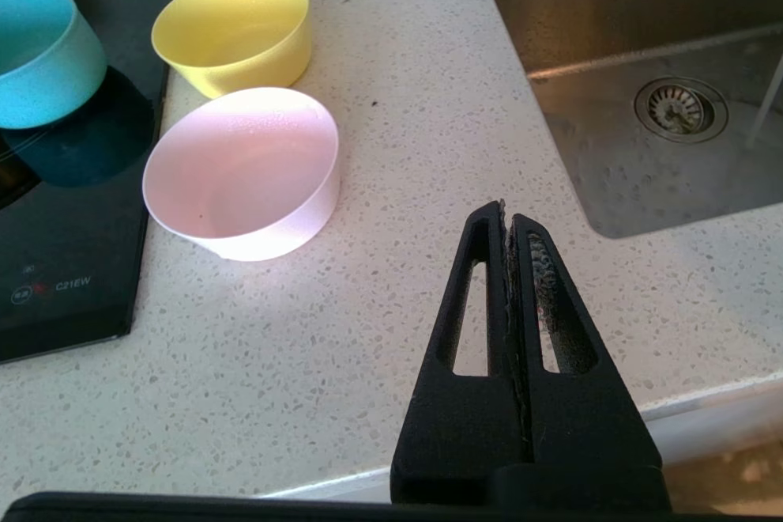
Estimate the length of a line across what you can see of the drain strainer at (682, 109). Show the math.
Physical size ~ 11.2 cm
Endpoints: (636, 98), (726, 121)
Size in pixels = sqrt((726 - 636)**2 + (121 - 98)**2) = 93 px
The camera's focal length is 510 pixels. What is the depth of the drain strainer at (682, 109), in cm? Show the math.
Distance = focal length * physical size / size in pixels = 510 * 11.2 / 93 = 61.4 cm
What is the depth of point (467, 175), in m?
0.353
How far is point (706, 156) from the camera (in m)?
0.600
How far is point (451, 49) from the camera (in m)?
0.420
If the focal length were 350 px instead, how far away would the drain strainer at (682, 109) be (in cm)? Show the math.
Distance = focal length * physical size / size in pixels = 350 * 11.2 / 93 = 42.2 cm
